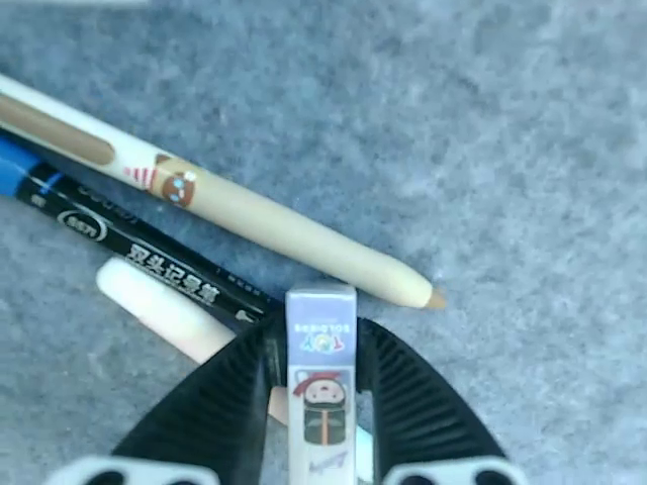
What's the range from the camera to the white eraser near x=320, y=388? Round it. ~11 cm.
how far is the white eraser near x=320, y=388 from the spot at x=95, y=261 in real life
Round it. ~7 cm.
How much distance separates the camera from the spot at x=460, y=95? Round it. ~11 cm.
Distance of the spot at x=95, y=261 from the lens? Round it. ~13 cm.
Calculate the distance from the spot at x=332, y=26 to the spot at x=612, y=189. Round it. ~8 cm.
Tell me how far into the scene the spot at x=112, y=137 sits, measured from the camera. Round it. ~11 cm.
